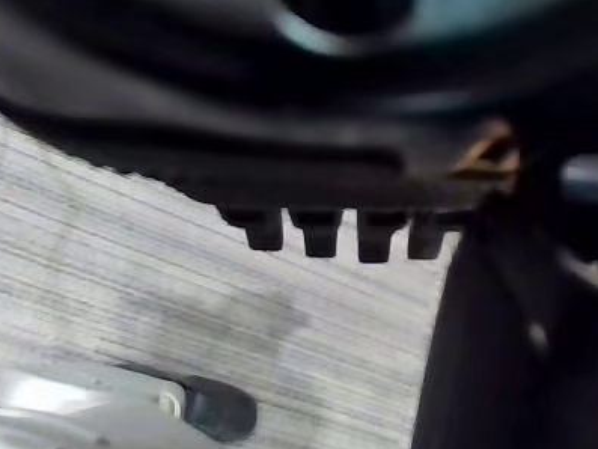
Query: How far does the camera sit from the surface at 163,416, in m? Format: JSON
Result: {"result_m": 0.282}
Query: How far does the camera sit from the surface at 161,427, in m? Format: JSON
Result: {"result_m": 0.250}
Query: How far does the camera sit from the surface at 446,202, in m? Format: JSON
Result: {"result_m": 0.064}
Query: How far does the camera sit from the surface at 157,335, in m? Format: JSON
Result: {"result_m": 0.567}
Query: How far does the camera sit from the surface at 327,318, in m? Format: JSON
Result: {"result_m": 0.632}
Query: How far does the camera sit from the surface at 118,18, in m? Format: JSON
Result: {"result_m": 0.049}
